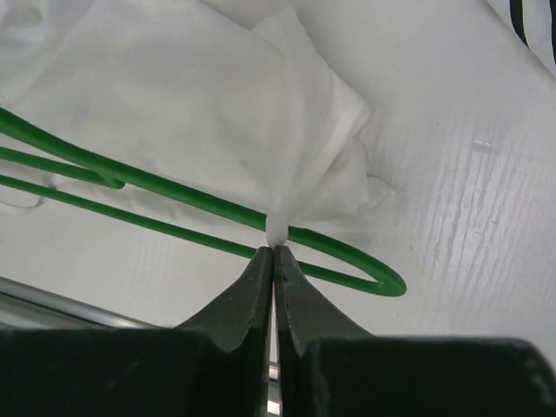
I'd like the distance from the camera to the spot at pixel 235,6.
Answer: Maybe 24.3 centimetres.
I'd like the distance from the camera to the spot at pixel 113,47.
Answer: Maybe 23.3 centimetres.
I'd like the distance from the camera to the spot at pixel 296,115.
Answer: Maybe 21.5 centimetres.
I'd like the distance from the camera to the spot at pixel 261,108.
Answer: Maybe 22.0 centimetres.
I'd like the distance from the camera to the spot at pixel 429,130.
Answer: Maybe 23.0 centimetres.
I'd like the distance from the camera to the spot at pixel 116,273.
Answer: Maybe 29.6 centimetres.
